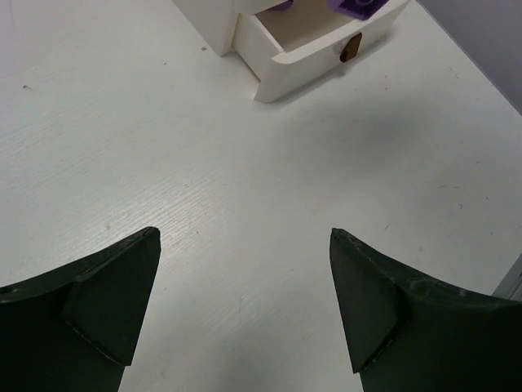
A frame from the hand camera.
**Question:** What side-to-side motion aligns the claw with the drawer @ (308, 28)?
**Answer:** To line the gripper up with the drawer @ (308, 28), it needs to move 3 inches to the right.

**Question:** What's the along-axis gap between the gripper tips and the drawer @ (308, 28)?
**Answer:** Along where the gripper points, the separation between its tips and the drawer @ (308, 28) is 16 inches.

